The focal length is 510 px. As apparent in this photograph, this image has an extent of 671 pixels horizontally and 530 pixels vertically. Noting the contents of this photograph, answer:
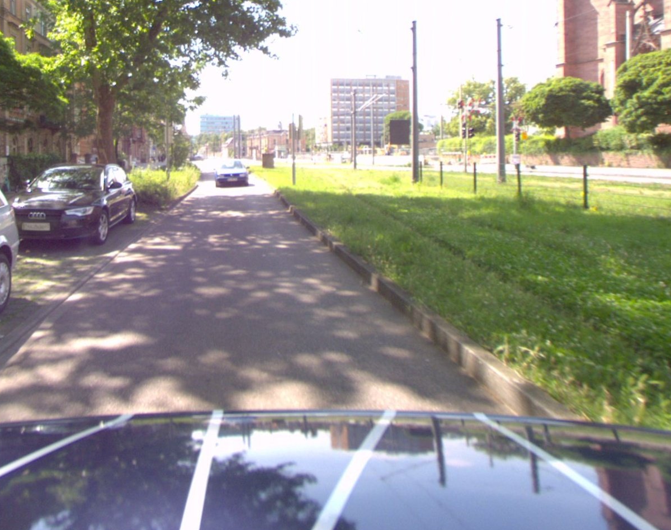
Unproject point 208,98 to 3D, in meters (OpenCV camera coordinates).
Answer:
(-11.17, -14.39, 42.07)

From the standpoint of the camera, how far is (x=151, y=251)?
9.05 m

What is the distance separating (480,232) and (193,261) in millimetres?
5486

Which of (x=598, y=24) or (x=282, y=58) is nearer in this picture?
(x=282, y=58)

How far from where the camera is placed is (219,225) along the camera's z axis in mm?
12398

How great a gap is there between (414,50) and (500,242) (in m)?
15.8

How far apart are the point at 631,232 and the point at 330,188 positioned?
487 inches

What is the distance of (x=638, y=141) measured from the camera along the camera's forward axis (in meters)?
41.1

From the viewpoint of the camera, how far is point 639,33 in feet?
171

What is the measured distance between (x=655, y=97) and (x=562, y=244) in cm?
3269

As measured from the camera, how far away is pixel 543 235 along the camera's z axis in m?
10.5

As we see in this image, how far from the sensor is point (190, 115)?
46.7m

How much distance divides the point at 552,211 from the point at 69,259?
11.6 metres

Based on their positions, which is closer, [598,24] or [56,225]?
[56,225]

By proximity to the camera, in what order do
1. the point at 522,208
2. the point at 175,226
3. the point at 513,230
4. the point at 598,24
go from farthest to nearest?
the point at 598,24
the point at 522,208
the point at 175,226
the point at 513,230

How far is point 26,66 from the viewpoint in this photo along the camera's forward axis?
660 inches

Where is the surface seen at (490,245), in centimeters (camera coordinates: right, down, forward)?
(238, -40, 925)

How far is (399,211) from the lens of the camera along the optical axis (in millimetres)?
13844

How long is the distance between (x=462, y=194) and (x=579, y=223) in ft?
25.2

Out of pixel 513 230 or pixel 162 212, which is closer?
pixel 513 230

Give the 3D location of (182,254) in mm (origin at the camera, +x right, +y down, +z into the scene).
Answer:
(-2746, -147, 8805)

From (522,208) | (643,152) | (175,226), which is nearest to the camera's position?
(175,226)

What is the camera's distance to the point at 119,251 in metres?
8.90
